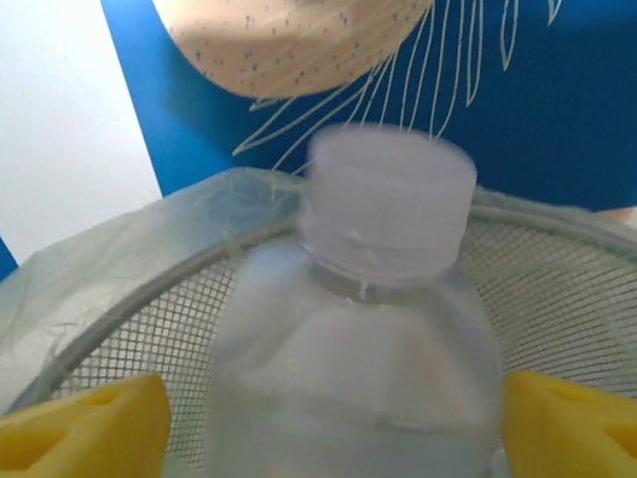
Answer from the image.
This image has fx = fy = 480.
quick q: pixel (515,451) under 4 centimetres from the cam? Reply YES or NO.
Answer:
NO.
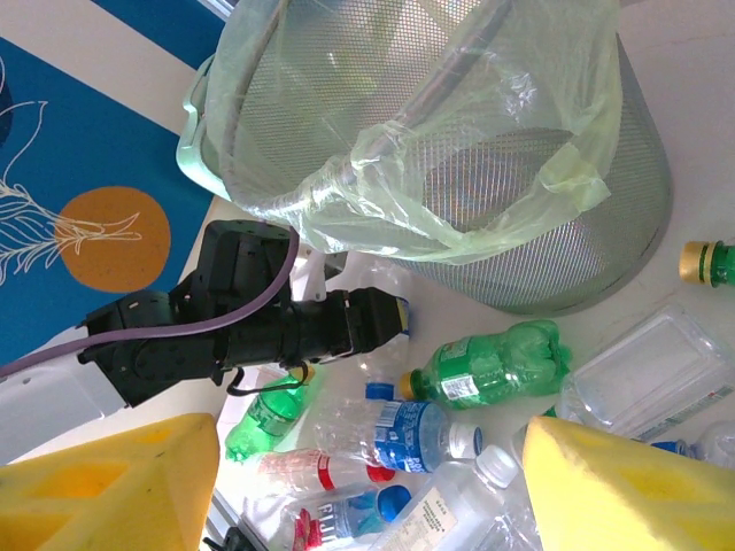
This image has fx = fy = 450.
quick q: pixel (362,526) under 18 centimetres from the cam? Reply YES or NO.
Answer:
NO.
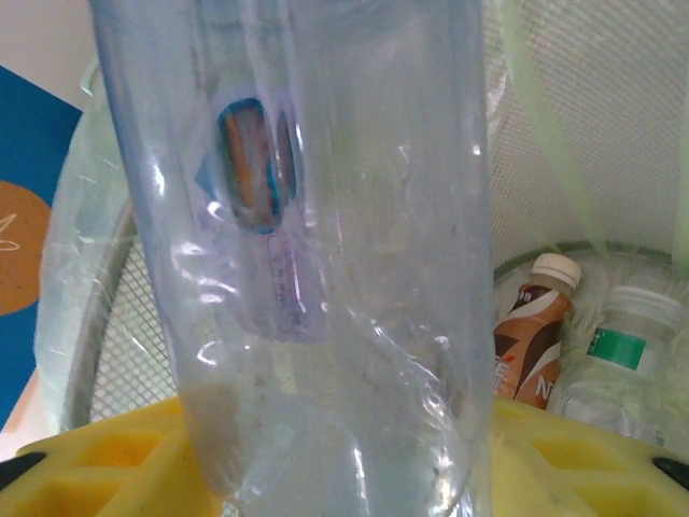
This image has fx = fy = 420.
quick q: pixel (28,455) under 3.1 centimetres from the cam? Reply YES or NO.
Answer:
NO.
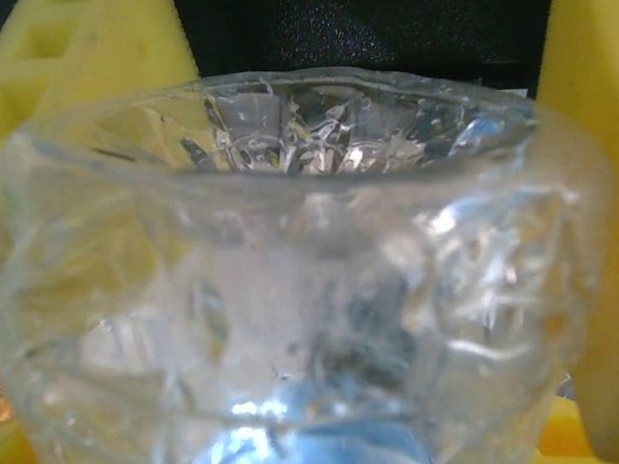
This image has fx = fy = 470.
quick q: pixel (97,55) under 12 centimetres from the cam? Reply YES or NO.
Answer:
YES.
